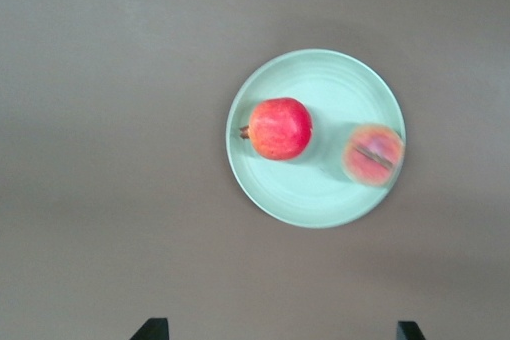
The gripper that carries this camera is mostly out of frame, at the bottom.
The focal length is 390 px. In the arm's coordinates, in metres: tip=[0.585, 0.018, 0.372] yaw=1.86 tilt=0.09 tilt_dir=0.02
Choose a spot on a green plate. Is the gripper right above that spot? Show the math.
Green plate: pixel (320, 187)
Going straight down, the gripper lands at: (307, 178)
Offset right in the image ≈ 0.017 m
Offset up in the image ≈ -0.013 m
Image right, in the arm's axes = (cos(yaw), sin(yaw)) = (cos(1.86), sin(1.86)) = (-0.285, 0.958)
Image up, in the arm's axes = (-sin(yaw), cos(yaw)) = (-0.958, -0.285)
Move = offset right × image right + offset up × image up = 0.017 × (-0.285, 0.958) + (-0.013) × (-0.958, -0.285) = (0.008, 0.020) m
Target = tip + move = (0.585, 0.018) + (0.008, 0.020) = (0.593, 0.038) m
Distance to move = √(0.008² + 0.020²) = 0.022 m
Lined up (within 0.02 m)? 0.022 ≥ 0.02, so no
